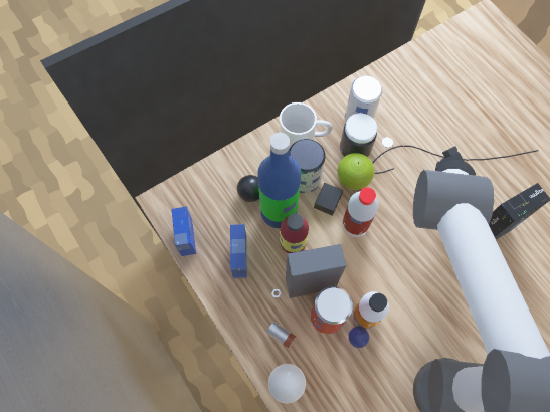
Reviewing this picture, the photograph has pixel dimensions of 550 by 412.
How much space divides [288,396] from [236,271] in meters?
0.241

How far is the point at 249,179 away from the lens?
103.5cm

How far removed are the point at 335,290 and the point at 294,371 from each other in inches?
6.26

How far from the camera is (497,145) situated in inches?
44.39

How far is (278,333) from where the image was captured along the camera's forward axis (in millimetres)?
951

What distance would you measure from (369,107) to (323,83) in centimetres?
56.9

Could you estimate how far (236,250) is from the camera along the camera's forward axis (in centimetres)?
95.9

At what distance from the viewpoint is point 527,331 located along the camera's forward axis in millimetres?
604

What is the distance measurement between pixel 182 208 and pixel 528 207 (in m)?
0.640

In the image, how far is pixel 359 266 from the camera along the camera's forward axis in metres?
1.023

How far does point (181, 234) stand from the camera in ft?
3.202

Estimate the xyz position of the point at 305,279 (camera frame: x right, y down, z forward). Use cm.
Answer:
(5.2, 12.7, 87.8)

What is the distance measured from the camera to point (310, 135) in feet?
3.488

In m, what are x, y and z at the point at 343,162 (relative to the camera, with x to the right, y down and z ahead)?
(0.141, -0.090, 1.045)

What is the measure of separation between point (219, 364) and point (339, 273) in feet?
3.424

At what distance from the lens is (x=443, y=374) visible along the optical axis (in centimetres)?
79.9

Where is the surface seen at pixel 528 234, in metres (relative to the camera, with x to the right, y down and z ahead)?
(0.536, 0.061, 1.047)
